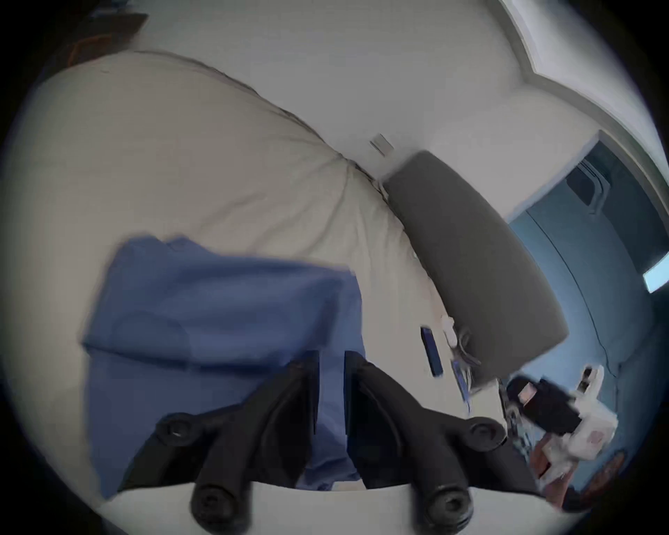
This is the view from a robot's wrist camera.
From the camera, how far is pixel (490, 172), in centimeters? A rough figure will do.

113 cm.

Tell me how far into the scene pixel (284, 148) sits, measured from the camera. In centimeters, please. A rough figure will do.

53 cm.

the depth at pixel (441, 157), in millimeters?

1327 mm.

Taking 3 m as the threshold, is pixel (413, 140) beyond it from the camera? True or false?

False.

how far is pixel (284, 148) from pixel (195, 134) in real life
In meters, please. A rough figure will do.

0.31 m.

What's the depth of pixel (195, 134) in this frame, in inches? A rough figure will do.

10 in.

